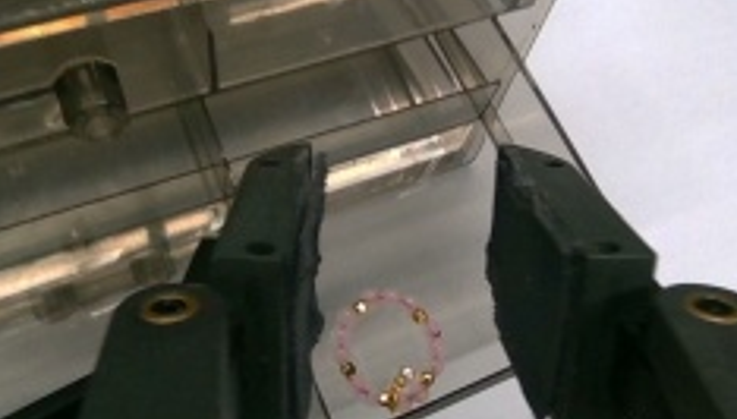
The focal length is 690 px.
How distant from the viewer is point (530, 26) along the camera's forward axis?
0.165 m

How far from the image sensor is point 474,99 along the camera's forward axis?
0.594 feet

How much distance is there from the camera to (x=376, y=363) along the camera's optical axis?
18.5 cm

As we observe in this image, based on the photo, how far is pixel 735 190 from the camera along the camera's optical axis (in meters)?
0.233

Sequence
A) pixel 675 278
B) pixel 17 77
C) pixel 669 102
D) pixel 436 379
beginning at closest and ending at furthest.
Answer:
pixel 17 77
pixel 436 379
pixel 675 278
pixel 669 102

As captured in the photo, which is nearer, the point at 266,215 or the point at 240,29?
the point at 266,215

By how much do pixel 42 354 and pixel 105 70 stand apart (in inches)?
3.62

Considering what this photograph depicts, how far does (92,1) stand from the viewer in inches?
4.17

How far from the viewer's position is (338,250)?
0.652ft

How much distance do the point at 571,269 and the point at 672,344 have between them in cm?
1.4

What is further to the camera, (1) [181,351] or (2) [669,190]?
(2) [669,190]

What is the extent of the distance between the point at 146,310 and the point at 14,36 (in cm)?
5.7

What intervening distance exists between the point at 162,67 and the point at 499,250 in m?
0.069

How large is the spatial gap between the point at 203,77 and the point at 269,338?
68 mm

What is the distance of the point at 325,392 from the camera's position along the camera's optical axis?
0.178m

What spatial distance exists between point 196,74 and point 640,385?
94mm

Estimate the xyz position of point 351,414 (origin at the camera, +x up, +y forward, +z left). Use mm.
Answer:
(-53, 177, 5)

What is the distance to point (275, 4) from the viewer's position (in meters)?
0.123

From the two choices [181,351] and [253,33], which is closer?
[181,351]

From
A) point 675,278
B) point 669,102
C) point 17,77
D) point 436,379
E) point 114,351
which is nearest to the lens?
point 114,351

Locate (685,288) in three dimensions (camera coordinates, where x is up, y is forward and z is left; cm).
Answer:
(-0.9, 7.7, -3.5)

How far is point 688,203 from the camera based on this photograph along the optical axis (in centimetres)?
22.7

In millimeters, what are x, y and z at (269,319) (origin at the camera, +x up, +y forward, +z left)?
(-13, 80, 12)
